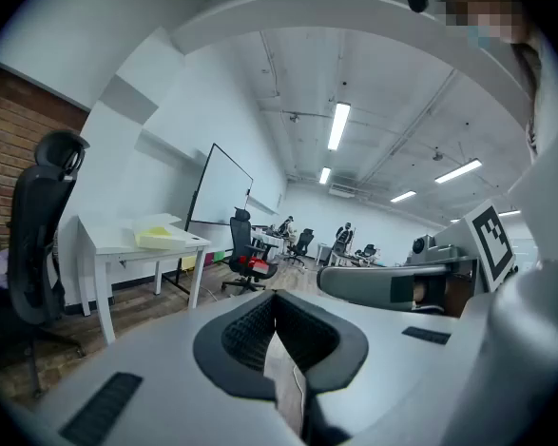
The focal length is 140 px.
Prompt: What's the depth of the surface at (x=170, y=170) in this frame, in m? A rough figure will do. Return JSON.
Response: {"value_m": 1.20}

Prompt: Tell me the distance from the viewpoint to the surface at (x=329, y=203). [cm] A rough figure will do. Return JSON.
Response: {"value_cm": 529}

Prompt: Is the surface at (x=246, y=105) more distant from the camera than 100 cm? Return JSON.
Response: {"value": true}

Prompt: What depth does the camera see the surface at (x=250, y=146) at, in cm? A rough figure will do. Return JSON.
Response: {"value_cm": 236}

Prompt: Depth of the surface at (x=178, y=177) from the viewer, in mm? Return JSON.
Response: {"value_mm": 1310}

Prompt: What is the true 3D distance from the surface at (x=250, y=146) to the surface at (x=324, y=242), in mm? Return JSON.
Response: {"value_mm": 4144}

